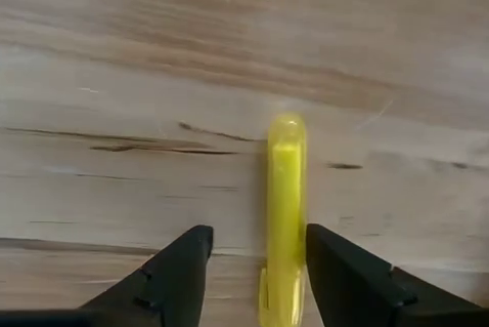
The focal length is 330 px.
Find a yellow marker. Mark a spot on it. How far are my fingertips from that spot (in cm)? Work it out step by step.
Where the fingertips would meet: pixel (257, 237), depth ~ 10.9 cm
Yellow marker: pixel (283, 273), depth ~ 10.4 cm
Ahead = object depth - fingertip depth = 10.4 - 10.9 = -0.5 cm
Right of the fingertips ~ 0.8 cm
Down from the fingertips ~ 1.1 cm
Straight-line distance = sqrt(ahead**2 + right**2 + down**2) = sqrt((-0.5)**2 + 0.8**2 + 1.1**2) = 1.4 cm
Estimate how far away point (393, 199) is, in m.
0.106
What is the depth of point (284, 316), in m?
0.111
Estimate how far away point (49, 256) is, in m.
0.100
